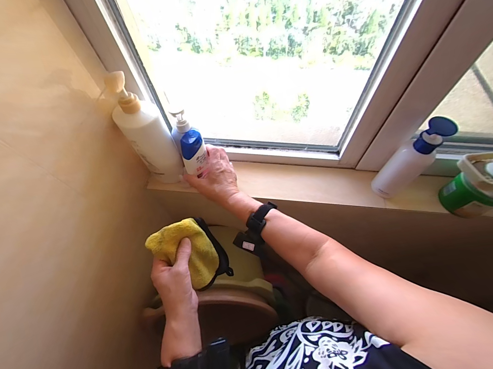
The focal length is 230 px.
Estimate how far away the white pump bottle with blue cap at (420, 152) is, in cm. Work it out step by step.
Edge pixels: (375, 193), (452, 121)
Real size ≈ 21.9 cm
Size in pixels = √((452 − 375)² + (193 − 121)²) = 105 px
Depth = focal length × real size / size in pixels = 230 × 21.9 / 105 = 48.0 cm
